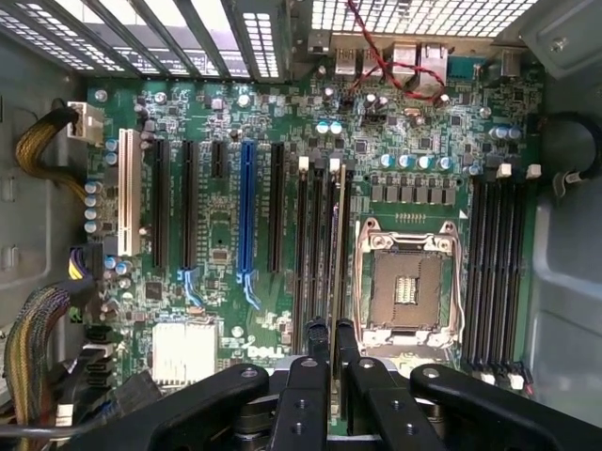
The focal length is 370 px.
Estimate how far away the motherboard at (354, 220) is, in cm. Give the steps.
Physical size: about 31.8 cm
Opposite edges: (88, 234), (533, 211)
Size in pixels = sqrt((533 - 88)^2 + (234 - 211)^2) = 446 px
Depth = focal length * physical size / size in pixels = 370 * 31.8 / 446 = 26.4 cm
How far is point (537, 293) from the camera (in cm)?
26.0
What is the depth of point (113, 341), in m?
0.268
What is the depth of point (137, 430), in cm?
7.6
